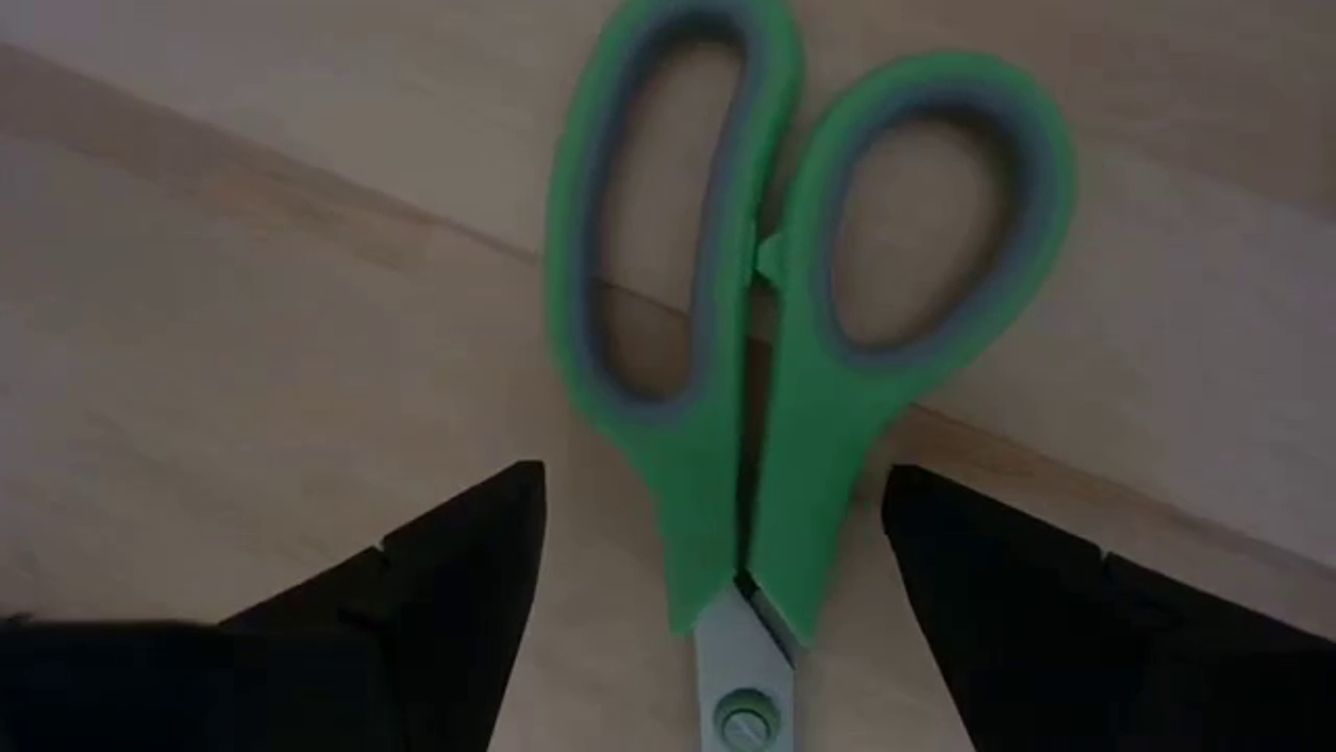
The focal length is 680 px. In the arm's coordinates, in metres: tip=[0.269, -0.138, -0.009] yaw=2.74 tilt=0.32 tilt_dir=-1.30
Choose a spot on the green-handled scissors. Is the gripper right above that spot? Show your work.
Green-handled scissors: pixel (719, 358)
Going straight down, the gripper lands at: (735, 500)
Offset right in the picture ≈ 0.000 m
Offset up in the picture ≈ 0.024 m
Picture right, in the arm's axes = (cos(yaw), sin(yaw)) = (cos(2.74), sin(2.74)) = (-0.920, 0.391)
Picture up, in the arm's axes = (-sin(yaw), cos(yaw)) = (-0.391, -0.920)
Move = offset right × picture right + offset up × picture up = 0.000 × (-0.920, 0.391) + 0.024 × (-0.391, -0.920) = (-0.009, -0.022) m
Goal = tip + move = (0.269, -0.138) + (-0.009, -0.022) = (0.260, -0.160) m
Distance to move = √((-0.009)² + (-0.022)²) = 0.024 m
Lined up (within 0.02 m)? 0.024 ≥ 0.02, so no
